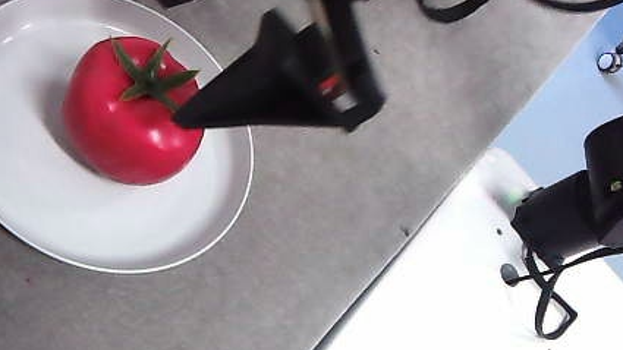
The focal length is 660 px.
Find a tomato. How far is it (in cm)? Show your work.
Position in the image: (128, 114)
Endpoints: (133, 37), (133, 183)
Size in pixels = 183 − 37 = 146 px
Actual size ≈ 8.3 cm
Distance from the camera = focal length × actual size / size in pixels = 660 × 8.3 / 146 = 37.5 cm
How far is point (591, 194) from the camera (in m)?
0.474
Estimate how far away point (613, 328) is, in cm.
59.1
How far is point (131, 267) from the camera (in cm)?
39.0
